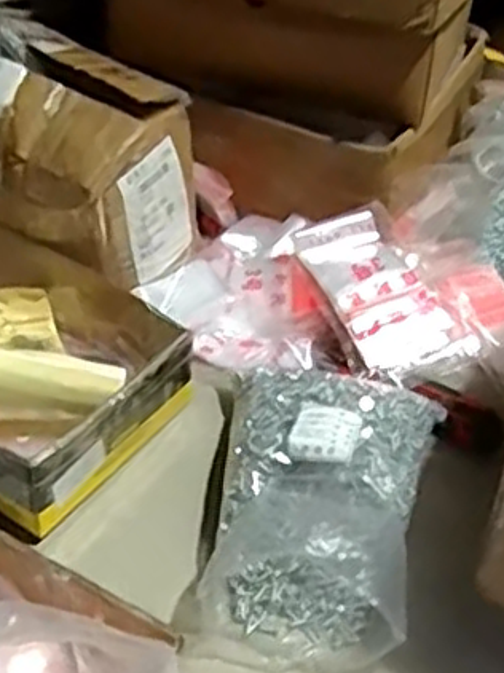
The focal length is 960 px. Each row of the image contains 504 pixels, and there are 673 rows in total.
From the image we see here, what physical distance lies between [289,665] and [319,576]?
0.194 feet

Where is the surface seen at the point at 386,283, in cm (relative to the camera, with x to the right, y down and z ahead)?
(10.8, -4.3, 77.3)

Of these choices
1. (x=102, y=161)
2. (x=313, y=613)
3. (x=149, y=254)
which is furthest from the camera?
(x=149, y=254)

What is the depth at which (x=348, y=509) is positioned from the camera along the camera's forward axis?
2.052 feet

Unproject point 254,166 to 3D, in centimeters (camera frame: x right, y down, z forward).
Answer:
(0.2, -15.4, 87.7)

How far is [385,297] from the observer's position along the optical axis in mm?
766

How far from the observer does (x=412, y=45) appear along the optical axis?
77.3 centimetres

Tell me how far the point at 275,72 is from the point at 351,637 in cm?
46.8

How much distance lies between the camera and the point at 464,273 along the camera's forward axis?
83.1cm

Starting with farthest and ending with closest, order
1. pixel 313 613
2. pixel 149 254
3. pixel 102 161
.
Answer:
1. pixel 149 254
2. pixel 102 161
3. pixel 313 613

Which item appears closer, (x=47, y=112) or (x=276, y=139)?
(x=47, y=112)

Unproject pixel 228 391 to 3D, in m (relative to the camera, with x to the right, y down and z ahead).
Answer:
(-0.018, 0.044, 0.761)

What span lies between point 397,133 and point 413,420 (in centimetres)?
26.6

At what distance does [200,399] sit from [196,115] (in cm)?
26.5

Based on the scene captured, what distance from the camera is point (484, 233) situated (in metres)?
0.842

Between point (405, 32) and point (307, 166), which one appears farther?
point (307, 166)

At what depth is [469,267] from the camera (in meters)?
0.838

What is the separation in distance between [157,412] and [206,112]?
11.64 inches

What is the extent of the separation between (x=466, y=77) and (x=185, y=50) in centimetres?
27.4

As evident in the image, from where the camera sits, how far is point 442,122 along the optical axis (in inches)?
35.43

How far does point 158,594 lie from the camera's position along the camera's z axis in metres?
0.630

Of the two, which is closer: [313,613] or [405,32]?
[313,613]

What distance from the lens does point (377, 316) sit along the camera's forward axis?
2.492 feet
